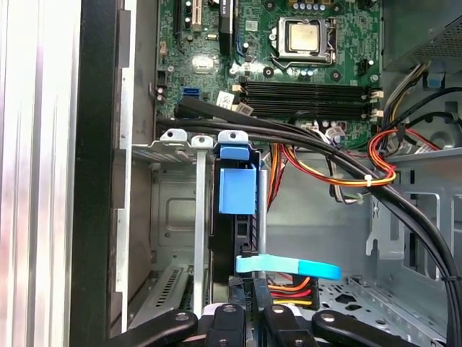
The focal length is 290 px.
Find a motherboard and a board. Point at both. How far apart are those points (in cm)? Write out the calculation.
Motherboard: pixel (296, 61), depth ≈ 31.0 cm
Board: pixel (182, 64), depth ≈ 30.5 cm
Offset across the image ≈ 12.4 cm
Depth offset = 31.0 − 30.5 = 0.5 cm
Distance = √(offset across the image² + depth offset²) = √(12.4² + 0.5²) = 12.4 cm
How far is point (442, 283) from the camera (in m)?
0.223
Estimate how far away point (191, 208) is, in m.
0.315
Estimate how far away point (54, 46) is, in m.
0.318
